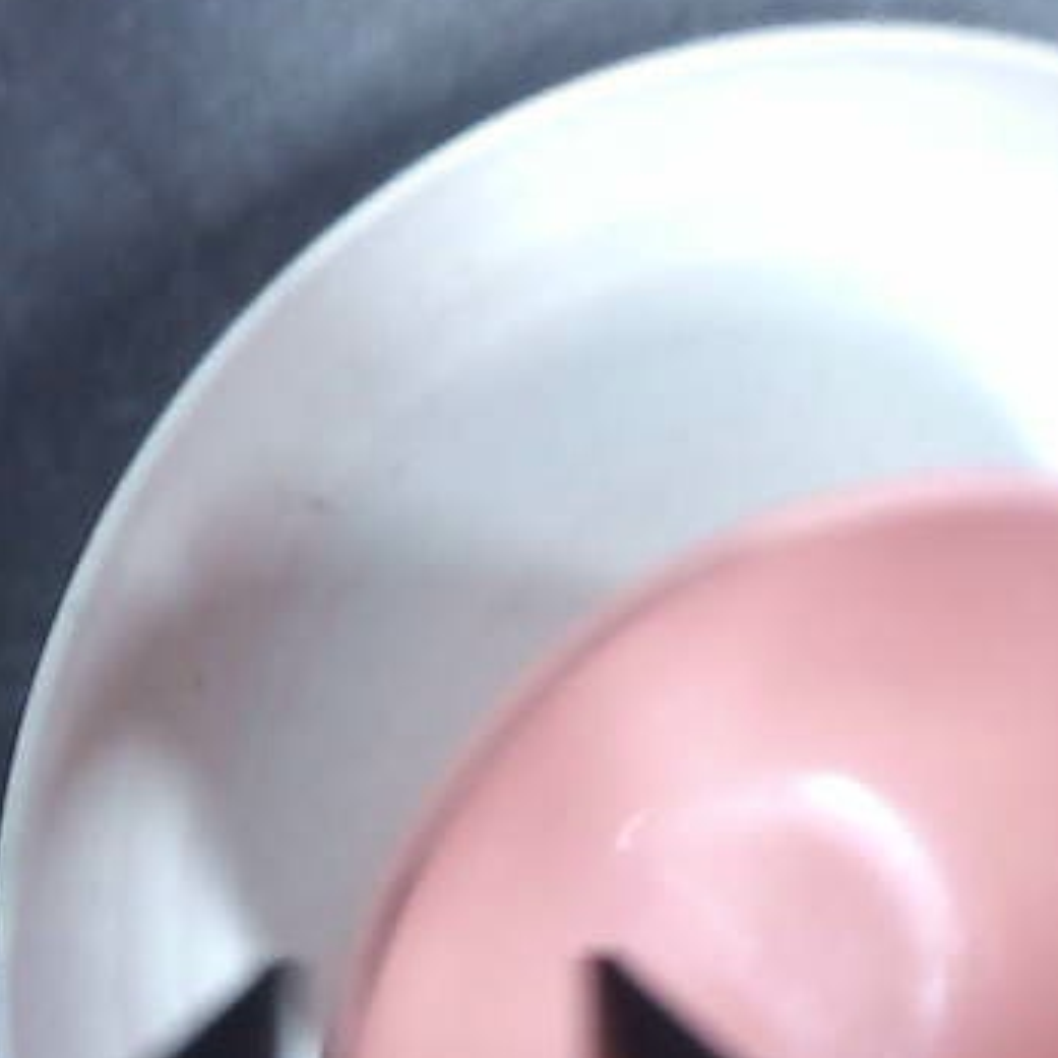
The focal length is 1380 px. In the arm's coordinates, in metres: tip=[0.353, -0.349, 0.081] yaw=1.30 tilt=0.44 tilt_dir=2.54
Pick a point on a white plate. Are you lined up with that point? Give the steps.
White plate: pixel (748, 272)
Going straight down, the gripper lands at: (405, 936)
Offset right in the image ≈ 0.044 m
Offset up in the image ≈ 0.081 m
Image right, in the arm's axes = (cos(yaw), sin(yaw)) = (cos(1.30), sin(1.30)) = (0.267, 0.964)
Image up, in the arm's axes = (-sin(yaw), cos(yaw)) = (-0.964, 0.267)
Move = offset right × image right + offset up × image up = 0.044 × (0.267, 0.964) + 0.081 × (-0.964, 0.267) = (-0.066, 0.064) m
Target = tip + move = (0.353, -0.349) + (-0.066, 0.064) = (0.287, -0.285) m
Distance to move = √((-0.066)² + 0.064²) = 0.092 m
Lined up (within 0.02 m)? 0.092 ≥ 0.02, so no
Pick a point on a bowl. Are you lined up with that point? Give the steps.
Bowl: pixel (974, 791)
Going straight down, the gripper lands at: (405, 936)
Offset right in the image ≈ 0.069 m
Offset up in the image ≈ 0.015 m
Image right, in the arm's axes = (cos(yaw), sin(yaw)) = (cos(1.30), sin(1.30)) = (0.267, 0.964)
Image up, in the arm's axes = (-sin(yaw), cos(yaw)) = (-0.964, 0.267)
Move = offset right × image right + offset up × image up = 0.069 × (0.267, 0.964) + 0.015 × (-0.964, 0.267) = (0.004, 0.071) m
Target = tip + move = (0.353, -0.349) + (0.004, 0.071) = (0.357, -0.278) m
Distance to move = √(0.004² + 0.071²) = 0.071 m
Lined up (within 0.02 m)? 0.071 ≥ 0.02, so no
